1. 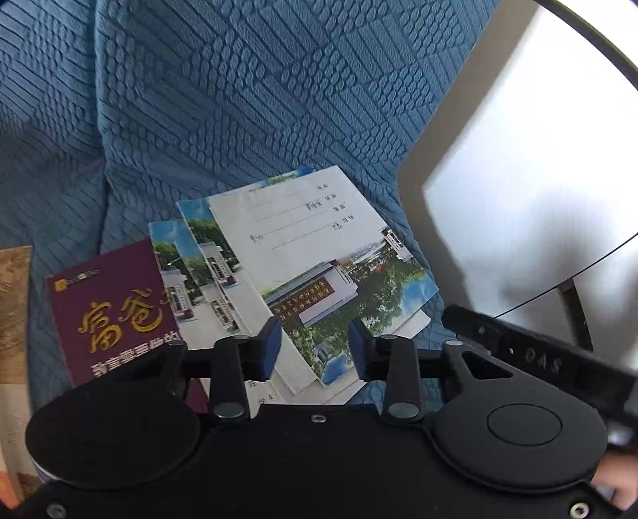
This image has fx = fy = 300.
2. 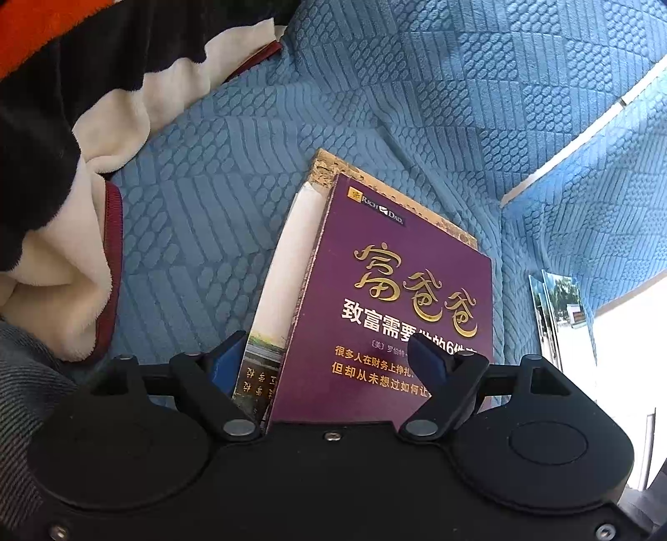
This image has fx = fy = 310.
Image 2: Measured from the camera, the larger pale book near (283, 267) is 18.4 centimeters away.
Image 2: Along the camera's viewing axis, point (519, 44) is 22.6 centimeters out.
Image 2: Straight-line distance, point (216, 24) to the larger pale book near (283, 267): 20.1 centimeters.
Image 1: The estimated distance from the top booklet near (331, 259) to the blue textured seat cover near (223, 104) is 17.6 centimeters.
